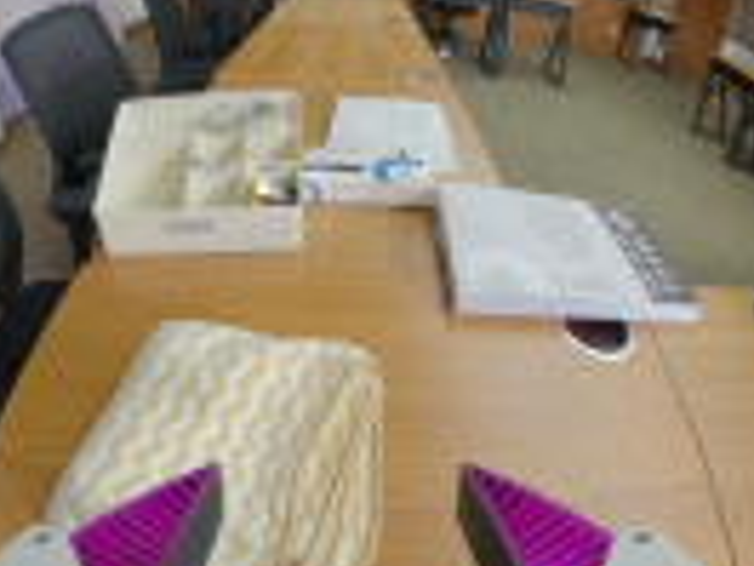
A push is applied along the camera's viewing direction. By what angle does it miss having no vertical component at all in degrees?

40

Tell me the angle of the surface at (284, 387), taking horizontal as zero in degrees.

12

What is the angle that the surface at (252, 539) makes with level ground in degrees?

11

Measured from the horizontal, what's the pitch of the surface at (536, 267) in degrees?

2

